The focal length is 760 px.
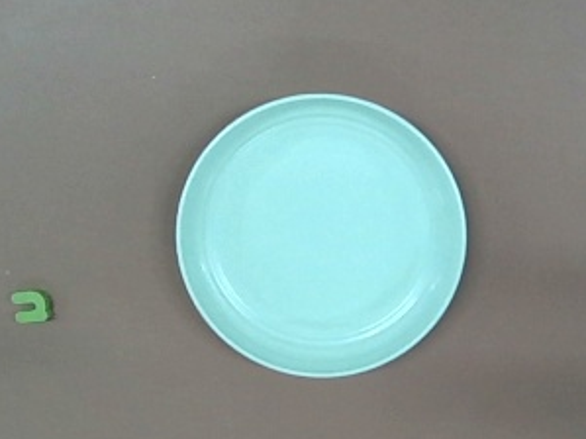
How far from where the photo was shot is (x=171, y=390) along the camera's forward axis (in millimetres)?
577

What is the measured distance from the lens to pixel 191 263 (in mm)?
539

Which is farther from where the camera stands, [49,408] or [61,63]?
[49,408]

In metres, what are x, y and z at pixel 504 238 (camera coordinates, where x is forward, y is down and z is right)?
(0.536, 0.013, 0.153)

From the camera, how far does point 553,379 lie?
0.550 metres

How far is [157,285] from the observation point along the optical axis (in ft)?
1.848

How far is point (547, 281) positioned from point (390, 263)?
0.116m

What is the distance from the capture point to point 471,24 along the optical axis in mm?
514

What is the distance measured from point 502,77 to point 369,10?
0.333 feet

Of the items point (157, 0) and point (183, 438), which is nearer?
point (157, 0)

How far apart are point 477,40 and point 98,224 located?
0.969ft

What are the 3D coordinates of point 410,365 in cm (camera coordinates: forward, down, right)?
(55.8, 10.9, 8.8)

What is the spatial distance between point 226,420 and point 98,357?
106 mm

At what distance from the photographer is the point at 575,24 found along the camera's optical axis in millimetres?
507

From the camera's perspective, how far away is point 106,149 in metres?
0.549

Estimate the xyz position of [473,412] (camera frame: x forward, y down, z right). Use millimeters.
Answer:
(560, 147, 137)

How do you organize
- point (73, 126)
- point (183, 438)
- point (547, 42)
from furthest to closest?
point (183, 438) → point (73, 126) → point (547, 42)

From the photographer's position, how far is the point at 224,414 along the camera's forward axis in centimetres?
57.7

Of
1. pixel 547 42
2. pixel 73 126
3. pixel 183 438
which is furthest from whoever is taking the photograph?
pixel 183 438

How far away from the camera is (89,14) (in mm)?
534

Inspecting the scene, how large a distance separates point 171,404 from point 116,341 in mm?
63

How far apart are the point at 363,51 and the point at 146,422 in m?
0.319

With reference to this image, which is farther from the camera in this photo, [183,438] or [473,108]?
[183,438]
